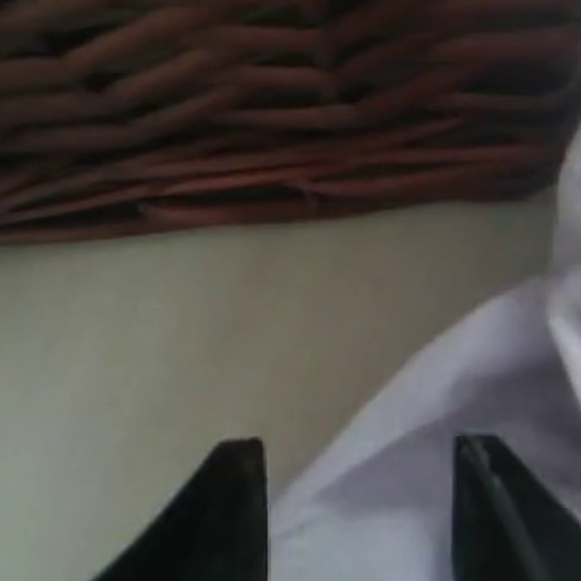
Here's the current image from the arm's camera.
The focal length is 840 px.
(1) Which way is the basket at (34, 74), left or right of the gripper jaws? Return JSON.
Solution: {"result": "left"}
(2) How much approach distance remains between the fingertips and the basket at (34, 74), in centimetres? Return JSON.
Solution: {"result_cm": 5.0}
